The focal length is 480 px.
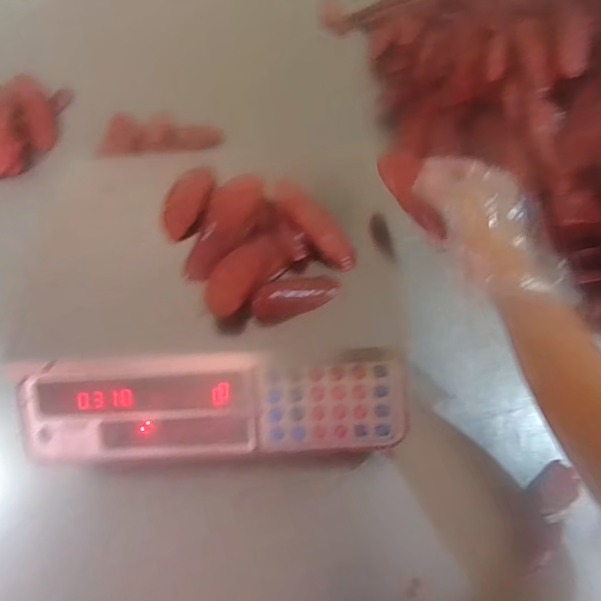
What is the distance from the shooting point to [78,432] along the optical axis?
44.5 centimetres

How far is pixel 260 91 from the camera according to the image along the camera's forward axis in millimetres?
808

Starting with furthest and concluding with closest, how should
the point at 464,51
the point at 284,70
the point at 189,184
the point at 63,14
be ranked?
1. the point at 63,14
2. the point at 284,70
3. the point at 464,51
4. the point at 189,184

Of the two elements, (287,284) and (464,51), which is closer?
(287,284)

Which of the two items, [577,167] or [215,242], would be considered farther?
[577,167]

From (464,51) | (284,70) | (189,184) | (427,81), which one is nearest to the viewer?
(189,184)

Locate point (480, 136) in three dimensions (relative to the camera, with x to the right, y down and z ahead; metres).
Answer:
(0.208, -0.191, 0.560)

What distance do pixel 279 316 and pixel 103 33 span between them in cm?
117.0

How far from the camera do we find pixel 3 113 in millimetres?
707

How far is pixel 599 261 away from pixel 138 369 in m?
0.499

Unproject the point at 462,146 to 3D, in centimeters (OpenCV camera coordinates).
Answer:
(19.5, -18.7, 58.3)

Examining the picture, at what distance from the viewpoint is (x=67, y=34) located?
1234 mm

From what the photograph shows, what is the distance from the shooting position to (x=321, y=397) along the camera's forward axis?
1.417ft

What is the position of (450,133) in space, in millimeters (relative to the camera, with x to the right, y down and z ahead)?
(185, -207, 596)

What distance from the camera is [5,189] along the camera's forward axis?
68.5 cm

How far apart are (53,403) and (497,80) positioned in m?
0.562

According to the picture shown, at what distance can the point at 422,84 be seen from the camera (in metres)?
0.644

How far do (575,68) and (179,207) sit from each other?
17.32 inches

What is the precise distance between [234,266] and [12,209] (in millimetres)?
444

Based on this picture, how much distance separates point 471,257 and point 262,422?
0.231m

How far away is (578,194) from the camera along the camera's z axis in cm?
52.0

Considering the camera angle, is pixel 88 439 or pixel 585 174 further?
pixel 585 174

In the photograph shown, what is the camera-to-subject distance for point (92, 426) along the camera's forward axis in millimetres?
446
